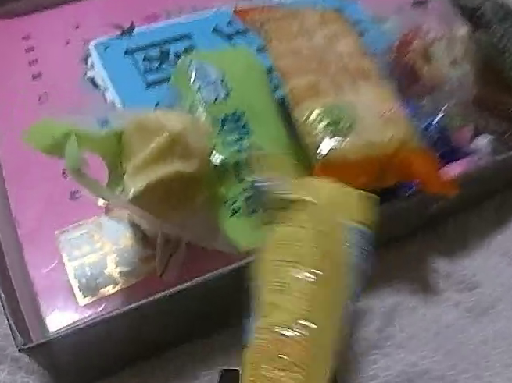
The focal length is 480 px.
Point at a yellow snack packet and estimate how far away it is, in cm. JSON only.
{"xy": [294, 326], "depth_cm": 10.6}
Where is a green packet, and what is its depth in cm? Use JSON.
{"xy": [229, 131], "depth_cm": 15.2}
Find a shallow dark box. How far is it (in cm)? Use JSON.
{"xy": [3, 226], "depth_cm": 14.5}
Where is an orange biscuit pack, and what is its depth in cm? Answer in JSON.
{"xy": [333, 79], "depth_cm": 15.1}
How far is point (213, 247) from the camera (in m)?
0.146
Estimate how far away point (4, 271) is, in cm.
12.7
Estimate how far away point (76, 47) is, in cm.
21.8
